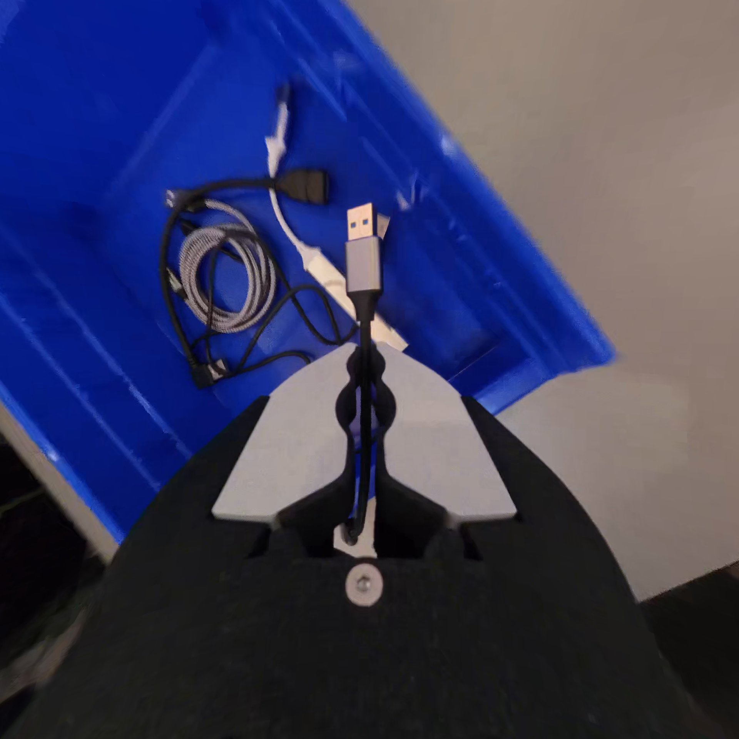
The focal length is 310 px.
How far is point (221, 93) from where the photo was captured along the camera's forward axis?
201mm

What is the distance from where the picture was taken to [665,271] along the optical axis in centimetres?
17.5

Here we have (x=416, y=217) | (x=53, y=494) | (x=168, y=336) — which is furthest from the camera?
(x=53, y=494)

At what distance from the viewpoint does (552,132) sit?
17.3 centimetres

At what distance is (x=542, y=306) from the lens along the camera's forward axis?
0.109 metres

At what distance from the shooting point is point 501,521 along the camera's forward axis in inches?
2.45

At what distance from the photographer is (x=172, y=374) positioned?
8.78 inches

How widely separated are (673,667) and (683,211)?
0.343m

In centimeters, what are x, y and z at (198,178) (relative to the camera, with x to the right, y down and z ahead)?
(-11.9, -13.3, 21.5)

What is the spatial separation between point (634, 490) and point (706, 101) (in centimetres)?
21.8

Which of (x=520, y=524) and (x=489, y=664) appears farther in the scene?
(x=520, y=524)

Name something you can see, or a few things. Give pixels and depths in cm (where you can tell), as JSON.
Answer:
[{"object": "grey metal plug", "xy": [363, 280], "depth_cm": 12.0}, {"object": "blue plastic bin", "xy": [120, 320], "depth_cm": 21.8}, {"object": "white slim hub", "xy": [331, 280], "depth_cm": 19.9}, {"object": "coiled grey braided cable", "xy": [228, 280]}]

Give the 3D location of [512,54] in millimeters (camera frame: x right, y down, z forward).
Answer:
(78, -173, 170)

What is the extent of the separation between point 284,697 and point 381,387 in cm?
7.3

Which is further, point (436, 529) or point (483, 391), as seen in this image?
point (483, 391)

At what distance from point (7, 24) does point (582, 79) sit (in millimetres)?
280

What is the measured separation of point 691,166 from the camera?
16.4 centimetres

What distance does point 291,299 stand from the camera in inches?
8.56
